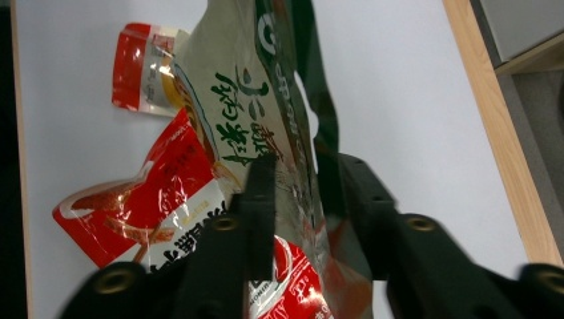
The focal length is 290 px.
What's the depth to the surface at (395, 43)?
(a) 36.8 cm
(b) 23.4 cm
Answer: (a) 36.8 cm
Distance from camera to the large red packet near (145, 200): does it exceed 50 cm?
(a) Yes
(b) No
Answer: (b) No
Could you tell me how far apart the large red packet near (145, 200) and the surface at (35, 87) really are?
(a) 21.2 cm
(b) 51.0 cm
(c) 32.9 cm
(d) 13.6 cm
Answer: (d) 13.6 cm
